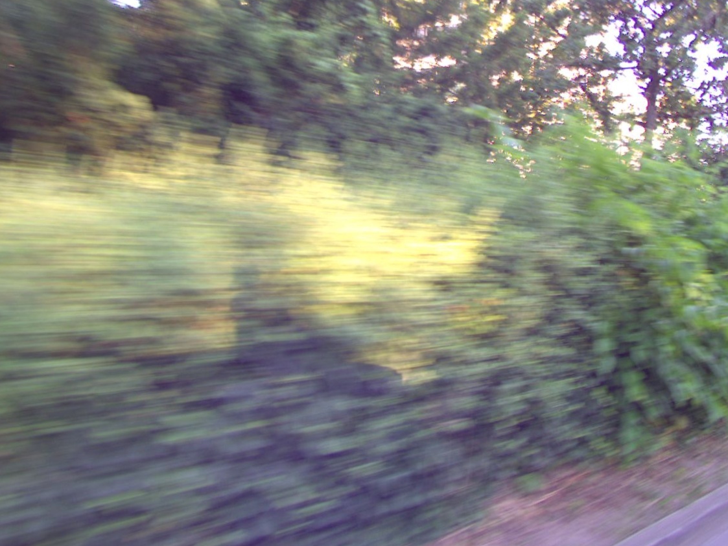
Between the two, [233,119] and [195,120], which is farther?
[233,119]

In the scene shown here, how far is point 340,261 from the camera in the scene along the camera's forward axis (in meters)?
2.53

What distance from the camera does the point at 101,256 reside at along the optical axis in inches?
80.8

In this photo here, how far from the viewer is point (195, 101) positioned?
5685 millimetres

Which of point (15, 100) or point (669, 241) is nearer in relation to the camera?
point (669, 241)

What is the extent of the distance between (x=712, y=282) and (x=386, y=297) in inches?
149

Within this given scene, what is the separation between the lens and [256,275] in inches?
95.8

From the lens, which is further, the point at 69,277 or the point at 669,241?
the point at 669,241

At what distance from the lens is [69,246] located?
2.10 m

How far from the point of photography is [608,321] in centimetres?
422

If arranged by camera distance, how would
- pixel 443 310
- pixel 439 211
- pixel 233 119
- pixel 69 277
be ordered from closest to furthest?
pixel 69 277, pixel 443 310, pixel 439 211, pixel 233 119

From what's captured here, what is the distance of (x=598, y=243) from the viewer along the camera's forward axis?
4120 millimetres

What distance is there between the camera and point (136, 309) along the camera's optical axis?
6.87 ft

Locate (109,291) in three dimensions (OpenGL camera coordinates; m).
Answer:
(-0.81, -0.06, -2.04)

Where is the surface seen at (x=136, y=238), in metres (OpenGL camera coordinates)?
(-0.82, 0.12, -2.32)

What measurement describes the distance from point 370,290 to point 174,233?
83 cm

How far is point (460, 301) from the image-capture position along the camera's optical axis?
3264mm

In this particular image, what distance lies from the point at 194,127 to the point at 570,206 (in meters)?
3.71

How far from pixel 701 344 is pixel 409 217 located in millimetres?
2869

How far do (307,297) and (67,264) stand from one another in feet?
2.88

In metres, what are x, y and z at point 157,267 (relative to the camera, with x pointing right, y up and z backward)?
(-0.66, 0.02, -2.07)

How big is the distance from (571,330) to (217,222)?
251cm

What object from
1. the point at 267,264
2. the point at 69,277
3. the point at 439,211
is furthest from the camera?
the point at 439,211
